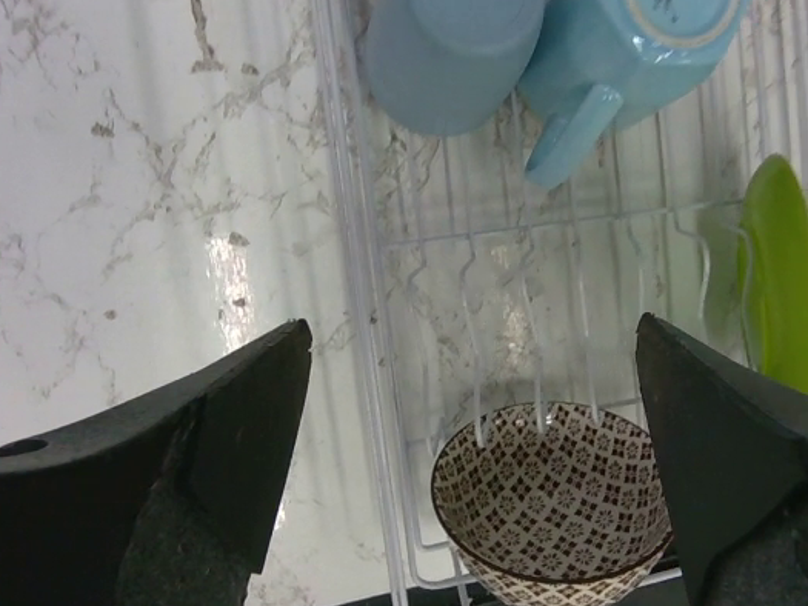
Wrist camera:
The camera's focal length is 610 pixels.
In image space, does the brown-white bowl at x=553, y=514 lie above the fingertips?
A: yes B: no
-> B
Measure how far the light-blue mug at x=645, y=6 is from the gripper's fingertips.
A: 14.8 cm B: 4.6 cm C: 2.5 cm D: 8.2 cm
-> A
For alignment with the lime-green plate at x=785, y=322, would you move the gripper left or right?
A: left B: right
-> B
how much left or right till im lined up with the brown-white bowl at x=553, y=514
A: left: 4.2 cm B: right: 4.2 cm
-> B
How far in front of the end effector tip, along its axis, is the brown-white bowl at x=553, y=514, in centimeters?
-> 1.9 cm
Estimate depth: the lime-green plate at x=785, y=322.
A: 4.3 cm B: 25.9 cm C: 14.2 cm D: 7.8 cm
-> B
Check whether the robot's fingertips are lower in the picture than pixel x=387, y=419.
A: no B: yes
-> A
